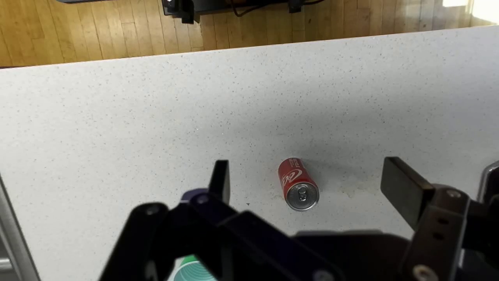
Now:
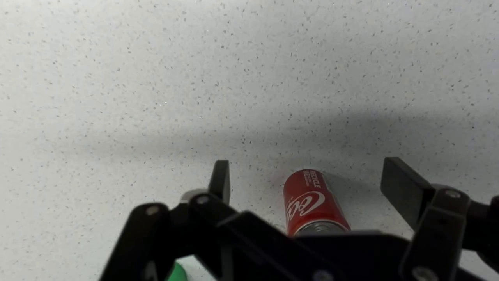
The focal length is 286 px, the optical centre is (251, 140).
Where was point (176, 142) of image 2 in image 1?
[207, 152]
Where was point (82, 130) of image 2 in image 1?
[148, 151]
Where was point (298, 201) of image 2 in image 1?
[286, 176]
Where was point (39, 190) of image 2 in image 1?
[120, 193]
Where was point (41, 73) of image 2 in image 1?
[121, 120]
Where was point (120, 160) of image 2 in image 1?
[172, 167]
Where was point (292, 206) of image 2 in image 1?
[283, 179]
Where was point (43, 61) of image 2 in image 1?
[122, 112]
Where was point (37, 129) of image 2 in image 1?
[119, 154]
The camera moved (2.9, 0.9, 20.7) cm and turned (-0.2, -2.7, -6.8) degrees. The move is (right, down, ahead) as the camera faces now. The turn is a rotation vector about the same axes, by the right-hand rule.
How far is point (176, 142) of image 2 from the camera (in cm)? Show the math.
Same point in image 1: (207, 152)
Lens distortion: small
Without the rotation = (207, 152) rotated by (0.2, 2.7, 6.8) degrees = (220, 146)
Disparity in x = 220 - 176 = 44 px
Pixels from centre = 220 - 251 = -31 px
Depth = (focal length × move right - pixels from centre × move ahead) / disparity = (286 × 2.9 - (-31) × 20.7) / 44 = (829.4 - (-641.7)) / 44 = 1471.1 / 44 = 33.4 cm
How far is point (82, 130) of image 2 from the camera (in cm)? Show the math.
Same point in image 1: (148, 151)
Lens distortion: small
Without the rotation = (148, 151) rotated by (0.2, 2.7, 6.8) degrees = (162, 139)
Disparity in x = 162 - 82 = 80 px
Pixels from centre = 162 - 251 = -89 px
Depth = (focal length × move right - pixels from centre × move ahead) / disparity = (286 × 2.9 - (-89) × 20.7) / 80 = (829.4 - (-1842.3)) / 80 = 2671.7 / 80 = 33.4 cm
